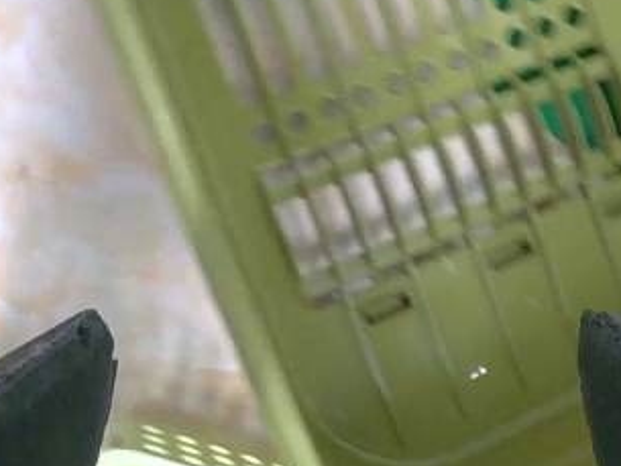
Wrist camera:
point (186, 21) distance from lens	34.0 cm
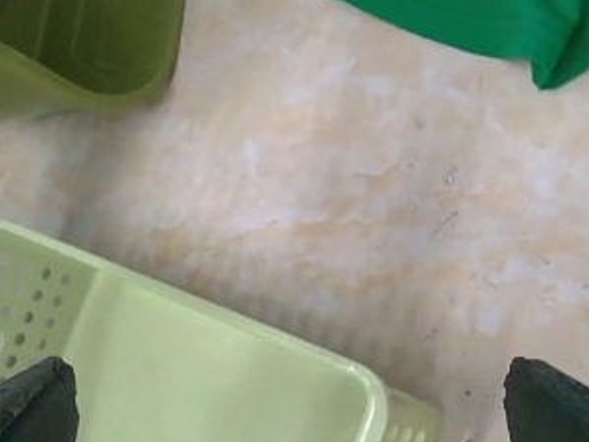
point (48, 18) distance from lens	62.3 cm
